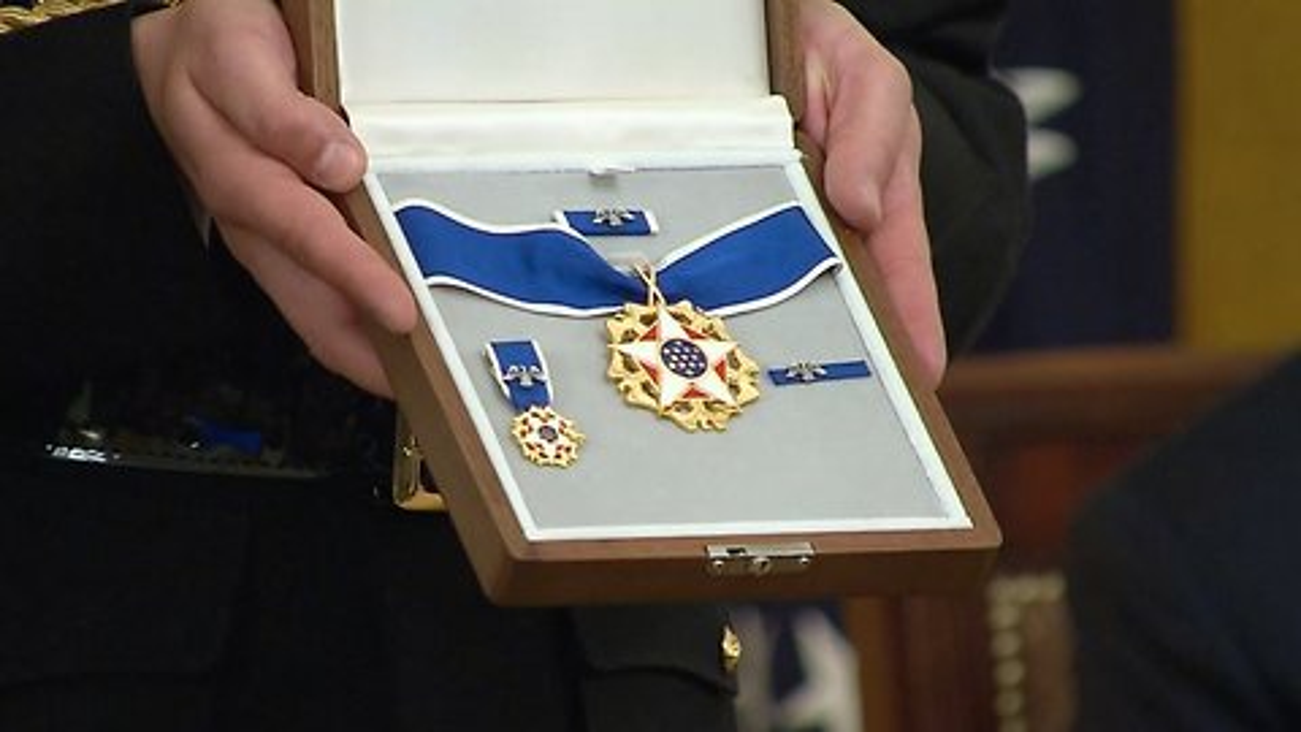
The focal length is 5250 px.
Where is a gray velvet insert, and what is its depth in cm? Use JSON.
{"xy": [646, 448], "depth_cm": 186.7}
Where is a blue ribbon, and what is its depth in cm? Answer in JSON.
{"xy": [597, 286], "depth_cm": 191.7}
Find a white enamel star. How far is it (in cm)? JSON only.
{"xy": [681, 361], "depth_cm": 189.3}
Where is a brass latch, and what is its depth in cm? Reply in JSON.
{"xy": [757, 559], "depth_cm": 181.8}
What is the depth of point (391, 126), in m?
1.927
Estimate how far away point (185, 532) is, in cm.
200.1
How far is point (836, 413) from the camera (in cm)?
190.0
